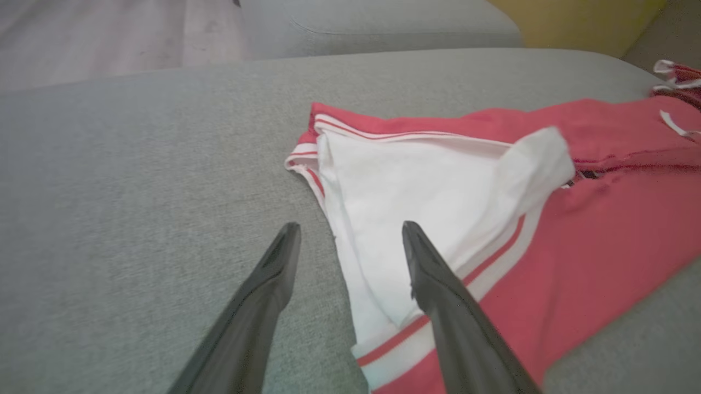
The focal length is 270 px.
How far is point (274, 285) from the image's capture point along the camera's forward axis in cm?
7.8

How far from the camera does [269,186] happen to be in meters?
0.163

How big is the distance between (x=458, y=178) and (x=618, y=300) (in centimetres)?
10.9

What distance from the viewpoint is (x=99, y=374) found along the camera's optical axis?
0.333 feet

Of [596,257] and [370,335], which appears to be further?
[596,257]

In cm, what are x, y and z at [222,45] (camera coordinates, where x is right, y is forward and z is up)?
(-51.9, 106.2, 66.1)

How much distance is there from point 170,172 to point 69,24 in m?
1.604

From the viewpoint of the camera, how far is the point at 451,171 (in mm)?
159

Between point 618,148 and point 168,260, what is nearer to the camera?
point 168,260

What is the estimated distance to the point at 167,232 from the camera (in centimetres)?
13.9

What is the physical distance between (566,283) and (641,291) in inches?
2.05

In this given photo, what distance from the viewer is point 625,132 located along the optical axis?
0.205 m

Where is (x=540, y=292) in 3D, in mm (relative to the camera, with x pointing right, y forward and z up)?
(93, 128, -41)

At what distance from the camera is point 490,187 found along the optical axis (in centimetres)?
15.0

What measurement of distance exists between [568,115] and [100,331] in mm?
331

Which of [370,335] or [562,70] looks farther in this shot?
[562,70]

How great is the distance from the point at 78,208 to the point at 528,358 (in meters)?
0.242

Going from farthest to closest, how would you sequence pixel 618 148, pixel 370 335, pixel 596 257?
pixel 618 148, pixel 596 257, pixel 370 335

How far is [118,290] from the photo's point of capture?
0.394 feet

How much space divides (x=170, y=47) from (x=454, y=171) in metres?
1.295

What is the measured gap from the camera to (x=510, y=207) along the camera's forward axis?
137 mm

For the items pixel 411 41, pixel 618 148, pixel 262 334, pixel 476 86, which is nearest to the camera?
pixel 262 334

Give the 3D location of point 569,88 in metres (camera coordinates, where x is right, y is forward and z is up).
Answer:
(0.249, 0.294, 0.136)
